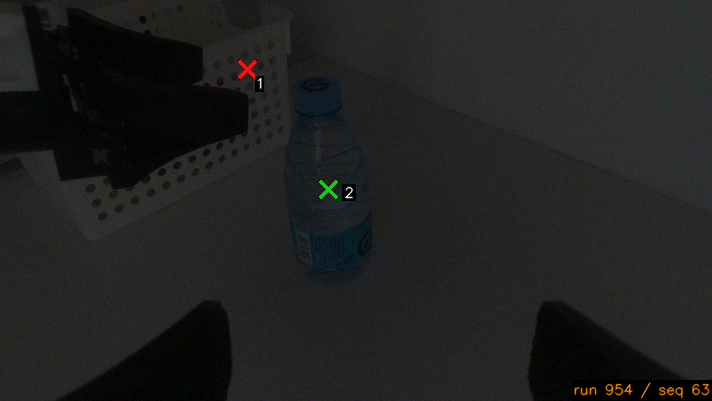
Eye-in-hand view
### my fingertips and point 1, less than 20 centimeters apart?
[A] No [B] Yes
A

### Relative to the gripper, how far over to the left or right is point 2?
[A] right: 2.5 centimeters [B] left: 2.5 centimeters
B

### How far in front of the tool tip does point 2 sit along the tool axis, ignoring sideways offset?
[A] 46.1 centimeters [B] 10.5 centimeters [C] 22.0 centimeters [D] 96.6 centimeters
C

